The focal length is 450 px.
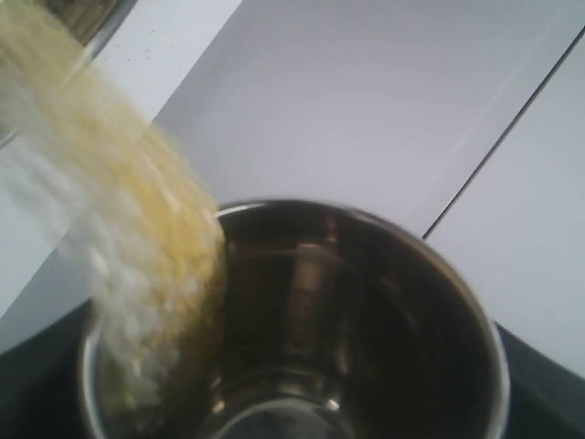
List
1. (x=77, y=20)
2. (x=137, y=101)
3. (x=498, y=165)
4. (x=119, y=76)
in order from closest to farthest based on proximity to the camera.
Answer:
(x=77, y=20)
(x=119, y=76)
(x=137, y=101)
(x=498, y=165)

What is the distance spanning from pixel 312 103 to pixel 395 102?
0.499 ft

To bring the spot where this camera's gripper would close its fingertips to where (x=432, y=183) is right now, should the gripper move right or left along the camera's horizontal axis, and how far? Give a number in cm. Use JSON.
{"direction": "right", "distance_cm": 25.9}

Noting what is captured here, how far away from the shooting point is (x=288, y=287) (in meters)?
0.109

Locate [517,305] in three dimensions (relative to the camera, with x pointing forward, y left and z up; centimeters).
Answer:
(81.9, -40.8, -19.1)

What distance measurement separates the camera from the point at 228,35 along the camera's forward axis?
839 mm

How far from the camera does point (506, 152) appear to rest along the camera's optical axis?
824mm

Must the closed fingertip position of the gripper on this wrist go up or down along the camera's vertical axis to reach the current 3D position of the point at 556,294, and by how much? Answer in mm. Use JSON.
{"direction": "down", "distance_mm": 139}

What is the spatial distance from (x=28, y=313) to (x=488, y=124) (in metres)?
0.916

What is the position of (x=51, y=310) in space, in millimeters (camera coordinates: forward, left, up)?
(846, 446, -205)

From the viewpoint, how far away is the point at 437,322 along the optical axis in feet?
0.292

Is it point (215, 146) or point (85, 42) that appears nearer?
point (85, 42)

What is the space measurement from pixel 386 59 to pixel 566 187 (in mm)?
398

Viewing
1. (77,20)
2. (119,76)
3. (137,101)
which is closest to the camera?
(77,20)

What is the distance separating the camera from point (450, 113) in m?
0.826

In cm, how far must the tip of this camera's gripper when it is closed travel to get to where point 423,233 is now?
74.8

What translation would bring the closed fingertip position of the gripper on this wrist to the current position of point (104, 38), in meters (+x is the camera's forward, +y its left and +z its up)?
(0.049, 0.069, 0.092)

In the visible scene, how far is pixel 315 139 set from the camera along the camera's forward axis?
833 millimetres

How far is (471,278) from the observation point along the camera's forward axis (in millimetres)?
823

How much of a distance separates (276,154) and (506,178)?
421mm

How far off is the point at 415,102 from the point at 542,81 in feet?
0.750

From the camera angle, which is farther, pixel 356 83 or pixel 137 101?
pixel 356 83

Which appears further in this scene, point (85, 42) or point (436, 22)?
point (436, 22)

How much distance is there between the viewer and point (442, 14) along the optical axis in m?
0.825

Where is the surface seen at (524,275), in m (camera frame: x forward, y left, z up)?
(0.820, -0.420, -0.137)

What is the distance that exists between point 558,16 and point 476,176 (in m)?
0.326

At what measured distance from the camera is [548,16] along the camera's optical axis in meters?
0.823
